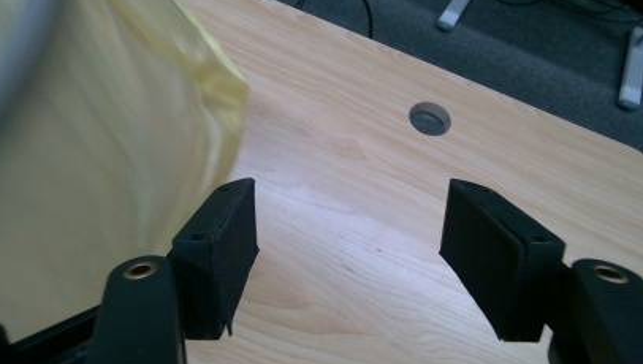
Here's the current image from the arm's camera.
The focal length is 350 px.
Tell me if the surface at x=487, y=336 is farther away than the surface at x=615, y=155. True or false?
False.
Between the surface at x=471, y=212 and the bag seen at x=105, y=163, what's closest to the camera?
The surface at x=471, y=212, by the look of it.
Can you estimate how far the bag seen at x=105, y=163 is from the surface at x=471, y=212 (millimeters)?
Around 126 millimetres, point to point.
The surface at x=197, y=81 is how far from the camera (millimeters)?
Somewhere near 179 millimetres.
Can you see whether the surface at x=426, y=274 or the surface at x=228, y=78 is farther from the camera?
The surface at x=426, y=274 is the more distant one.
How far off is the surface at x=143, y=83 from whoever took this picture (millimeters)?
That's 141 millimetres.
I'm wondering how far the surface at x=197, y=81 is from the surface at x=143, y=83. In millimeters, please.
Approximately 40 millimetres.
